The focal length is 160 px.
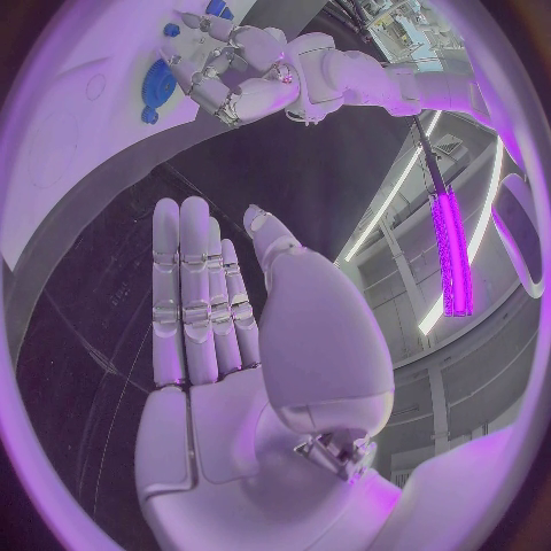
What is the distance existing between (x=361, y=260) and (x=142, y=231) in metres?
3.494

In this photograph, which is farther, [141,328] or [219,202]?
[219,202]

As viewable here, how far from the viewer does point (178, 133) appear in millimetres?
242

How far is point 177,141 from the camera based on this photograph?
0.847ft

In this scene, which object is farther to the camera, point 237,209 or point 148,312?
point 237,209

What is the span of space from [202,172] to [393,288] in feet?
9.975

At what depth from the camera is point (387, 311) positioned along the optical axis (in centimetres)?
228.9

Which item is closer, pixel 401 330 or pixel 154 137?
pixel 154 137

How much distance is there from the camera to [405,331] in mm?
1875

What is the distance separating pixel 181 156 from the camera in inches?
28.60

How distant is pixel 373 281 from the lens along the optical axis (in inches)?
105.72

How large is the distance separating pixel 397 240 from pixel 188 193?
303.0 centimetres

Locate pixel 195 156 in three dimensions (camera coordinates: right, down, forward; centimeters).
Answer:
(-43.3, -54.9, 74.2)

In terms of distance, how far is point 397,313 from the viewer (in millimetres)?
2079

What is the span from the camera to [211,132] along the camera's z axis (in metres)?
0.392

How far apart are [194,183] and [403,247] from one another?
9.717ft

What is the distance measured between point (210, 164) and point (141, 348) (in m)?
0.834

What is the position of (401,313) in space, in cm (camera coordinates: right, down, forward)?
(218.8, 52.8, 201.8)

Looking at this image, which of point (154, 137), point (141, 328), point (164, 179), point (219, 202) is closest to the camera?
point (154, 137)

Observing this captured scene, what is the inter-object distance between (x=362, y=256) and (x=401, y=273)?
45.20 inches

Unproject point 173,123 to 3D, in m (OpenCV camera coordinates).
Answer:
(-0.181, -0.228, 0.204)

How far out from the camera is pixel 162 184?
673 millimetres

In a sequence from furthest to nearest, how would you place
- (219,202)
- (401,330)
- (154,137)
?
(401,330) > (219,202) > (154,137)
